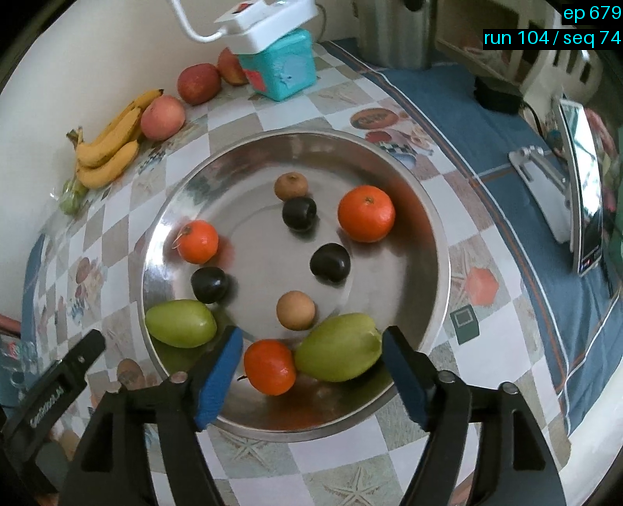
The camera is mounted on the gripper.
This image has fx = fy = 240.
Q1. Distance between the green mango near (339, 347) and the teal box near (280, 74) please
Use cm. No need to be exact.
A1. Approx. 29 centimetres.

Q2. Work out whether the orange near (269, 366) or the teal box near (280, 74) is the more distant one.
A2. The teal box.

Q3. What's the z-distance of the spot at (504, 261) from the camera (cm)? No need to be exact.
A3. Approx. 15 centimetres.

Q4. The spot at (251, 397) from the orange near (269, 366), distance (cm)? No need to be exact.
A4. Approx. 4 centimetres.

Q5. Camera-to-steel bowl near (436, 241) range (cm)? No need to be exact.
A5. Approx. 13 centimetres.

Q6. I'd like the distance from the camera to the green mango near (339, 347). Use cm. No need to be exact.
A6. Approx. 13 centimetres.

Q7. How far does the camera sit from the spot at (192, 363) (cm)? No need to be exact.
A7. Approx. 16 centimetres.

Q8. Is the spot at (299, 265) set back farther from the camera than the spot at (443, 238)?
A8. Yep.

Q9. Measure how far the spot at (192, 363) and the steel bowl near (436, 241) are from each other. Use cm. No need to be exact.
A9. Approx. 19 centimetres.

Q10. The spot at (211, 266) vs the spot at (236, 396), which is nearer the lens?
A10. The spot at (236, 396).

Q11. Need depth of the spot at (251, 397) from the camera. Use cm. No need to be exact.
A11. Approx. 15 centimetres.

